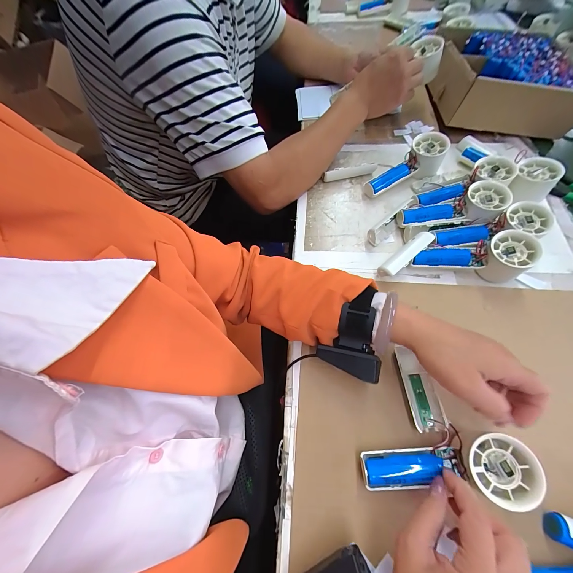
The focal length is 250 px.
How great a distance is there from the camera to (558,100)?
44.5 cm

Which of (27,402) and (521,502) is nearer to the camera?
(27,402)

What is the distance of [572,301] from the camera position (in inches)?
13.53

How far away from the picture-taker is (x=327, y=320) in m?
0.28

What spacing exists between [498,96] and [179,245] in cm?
59.3

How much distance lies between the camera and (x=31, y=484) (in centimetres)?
14.1

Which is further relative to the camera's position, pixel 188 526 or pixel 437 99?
pixel 437 99

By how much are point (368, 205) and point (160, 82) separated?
14.07 inches

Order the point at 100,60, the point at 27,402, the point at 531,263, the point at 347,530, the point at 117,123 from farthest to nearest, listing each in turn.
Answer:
the point at 117,123 > the point at 100,60 > the point at 531,263 > the point at 347,530 > the point at 27,402

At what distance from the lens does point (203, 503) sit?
218mm

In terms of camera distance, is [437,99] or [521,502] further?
[437,99]

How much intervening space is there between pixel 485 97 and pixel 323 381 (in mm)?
557

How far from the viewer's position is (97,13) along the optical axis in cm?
31.7

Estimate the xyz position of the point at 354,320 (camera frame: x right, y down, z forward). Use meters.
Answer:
(0.073, 0.036, 0.271)

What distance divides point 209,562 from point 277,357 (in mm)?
217

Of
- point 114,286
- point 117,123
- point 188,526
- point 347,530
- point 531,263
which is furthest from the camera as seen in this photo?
point 117,123

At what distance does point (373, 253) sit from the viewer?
1.318 ft

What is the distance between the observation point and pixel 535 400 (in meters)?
0.23

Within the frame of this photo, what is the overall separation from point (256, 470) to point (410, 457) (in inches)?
8.27

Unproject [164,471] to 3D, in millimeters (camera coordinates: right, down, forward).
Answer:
(-104, 158, 217)

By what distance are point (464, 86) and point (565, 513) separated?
598mm

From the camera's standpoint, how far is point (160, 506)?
0.667 ft

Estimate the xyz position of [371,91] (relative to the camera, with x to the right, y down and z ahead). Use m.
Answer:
(0.150, -0.345, 0.450)
